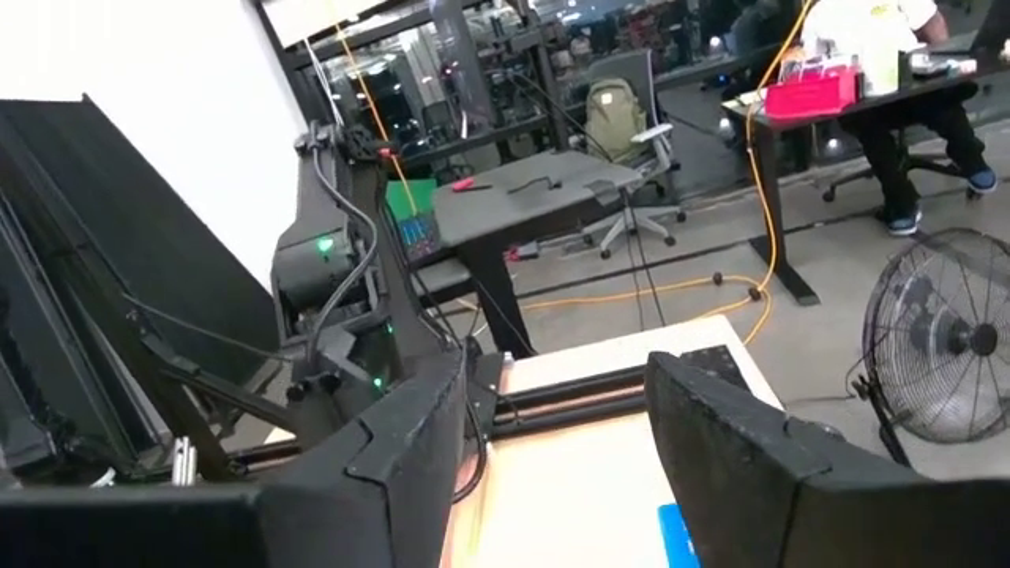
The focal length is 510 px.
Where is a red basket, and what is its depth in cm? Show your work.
Location: (815, 93)
Endpoints: (808, 71), (812, 115)
Apparent span = √((812 − 808)² + (115 − 71)²) = 44 px
Actual span ≈ 17.4 cm
Depth = focal length × actual span / apparent span = 510 × 17.4 / 44 = 201.7 cm
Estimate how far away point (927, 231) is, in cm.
252.1
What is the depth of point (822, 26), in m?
2.282
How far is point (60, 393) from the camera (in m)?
2.292
